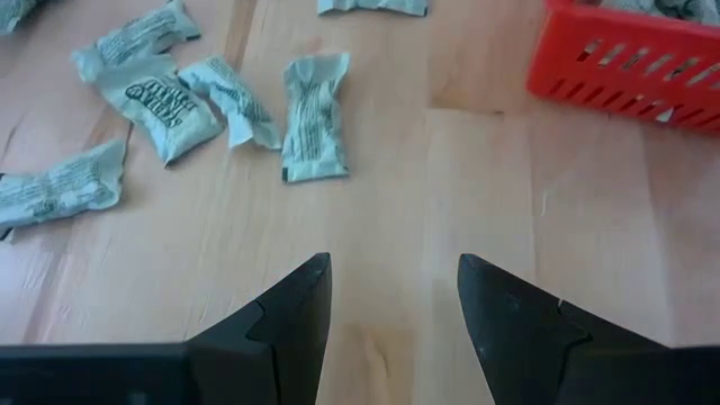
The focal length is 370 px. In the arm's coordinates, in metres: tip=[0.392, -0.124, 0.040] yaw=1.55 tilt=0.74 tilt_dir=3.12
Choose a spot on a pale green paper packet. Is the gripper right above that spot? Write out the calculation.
Pale green paper packet: at (210, 78)
Going straight down, the gripper lands at: (390, 286)
Offset right in the image: about -0.076 m
Offset up in the image: about 0.085 m
Image right, in the arm's axes = (cos(yaw), sin(yaw)) = (cos(1.55), sin(1.55)) = (0.021, 1.000)
Image up, in the arm's axes = (-sin(yaw), cos(yaw)) = (-1.000, 0.021)
Move = offset right * image right + offset up * image up = -0.076 * (0.021, 1.000) + 0.085 * (-1.000, 0.021) = (-0.087, -0.074) m
Goal = tip + move = (0.392, -0.124) + (-0.087, -0.074) = (0.305, -0.198) m
Distance to move = sqrt((-0.087)^2 + (-0.074)^2) = 0.114 m
Lined up (within 0.02 m)? 0.114 >= 0.02, so no
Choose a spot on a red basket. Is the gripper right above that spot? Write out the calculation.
Red basket: at (628, 63)
Going straight down, the gripper lands at: (390, 286)
Offset right in the image: about 0.076 m
Offset up in the image: about 0.065 m
Image right, in the arm's axes = (cos(yaw), sin(yaw)) = (cos(1.55), sin(1.55)) = (0.021, 1.000)
Image up, in the arm's axes = (-sin(yaw), cos(yaw)) = (-1.000, 0.021)
Move = offset right * image right + offset up * image up = 0.076 * (0.021, 1.000) + 0.065 * (-1.000, 0.021) = (-0.063, 0.077) m
Goal = tip + move = (0.392, -0.124) + (-0.063, 0.077) = (0.329, -0.047) m
Distance to move = sqrt((-0.063)^2 + 0.077^2) = 0.099 m
Lined up (within 0.02 m)? 0.099 >= 0.02, so no
